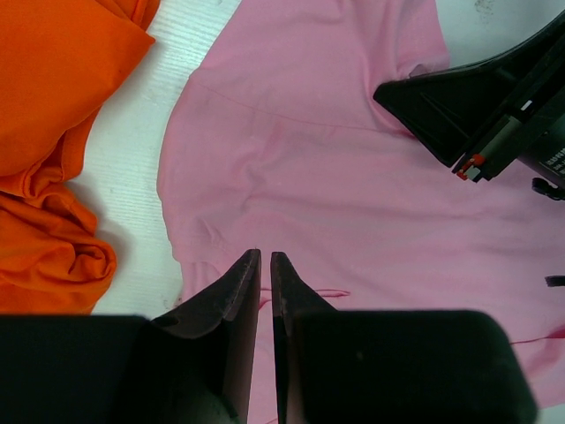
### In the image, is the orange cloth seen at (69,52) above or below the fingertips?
above

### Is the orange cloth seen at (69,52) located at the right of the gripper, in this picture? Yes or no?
no

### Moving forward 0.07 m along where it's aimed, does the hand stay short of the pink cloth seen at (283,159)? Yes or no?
yes

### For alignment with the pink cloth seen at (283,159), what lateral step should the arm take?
right 0.009 m

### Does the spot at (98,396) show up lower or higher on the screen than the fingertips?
lower

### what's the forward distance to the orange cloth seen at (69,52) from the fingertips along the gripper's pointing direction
0.125 m

